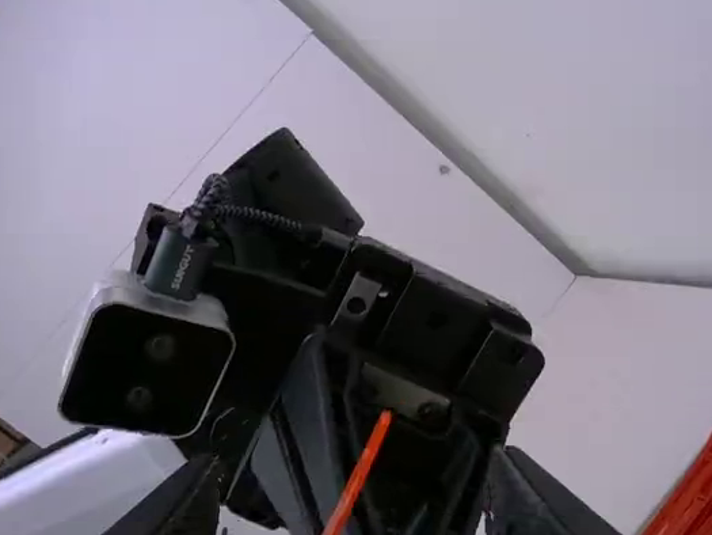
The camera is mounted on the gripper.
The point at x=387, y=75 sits 88.1 centimetres from the camera.
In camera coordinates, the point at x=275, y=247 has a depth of 22.3 centimetres.
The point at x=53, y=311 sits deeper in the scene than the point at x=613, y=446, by 20.7 centimetres.
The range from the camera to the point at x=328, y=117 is 85.4 centimetres.
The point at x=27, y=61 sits 78.2 centimetres from the camera.
